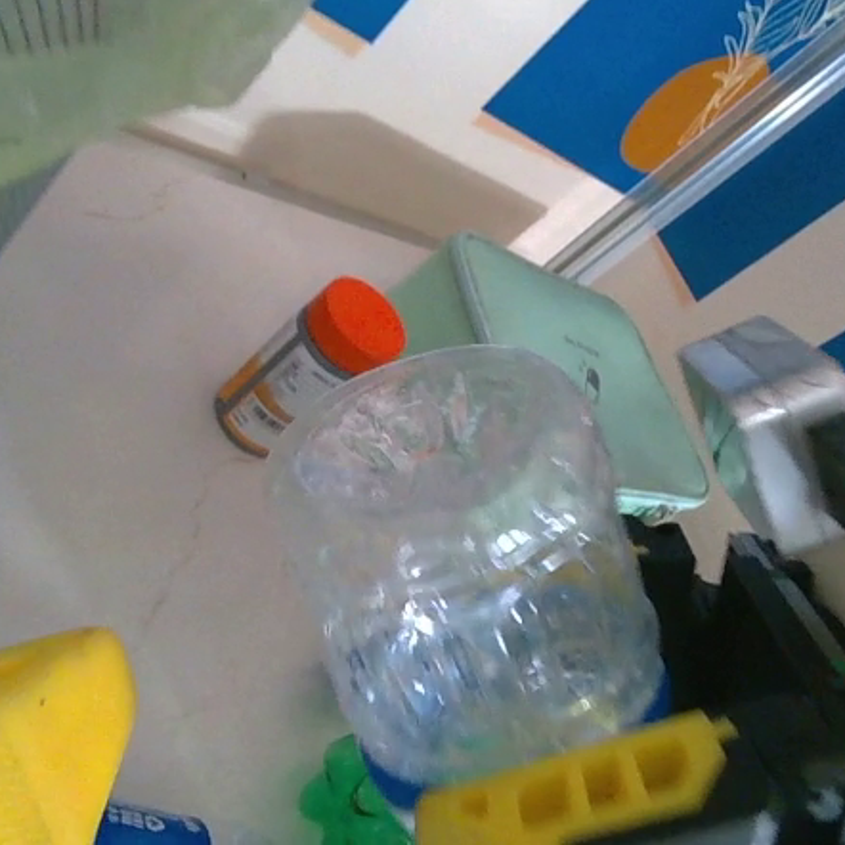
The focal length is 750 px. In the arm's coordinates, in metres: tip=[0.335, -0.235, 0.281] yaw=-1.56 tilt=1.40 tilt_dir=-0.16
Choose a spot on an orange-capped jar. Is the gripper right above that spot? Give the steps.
Orange-capped jar: at (310, 358)
Spot straight below the gripper: below the image
Gap right in the image ≈ 0.033 m
Gap up in the image ≈ 0.253 m
Image right, in the arm's axes = (cos(yaw), sin(yaw)) = (cos(-1.56), sin(-1.56)) = (0.011, -1.000)
Image up, in the arm's axes = (-sin(yaw), cos(yaw)) = (1.000, 0.011)
Move = gap right × image right + gap up × image up = 0.033 × (0.011, -1.000) + 0.253 × (1.000, 0.011) = (0.253, -0.030) m
Target = tip + move = (0.335, -0.235) + (0.253, -0.030) = (0.588, -0.265) m
Length of the move = √(0.253² + (-0.030)²) = 0.255 m
Lined up (within 0.02 m)? 0.255 ≥ 0.02, so no
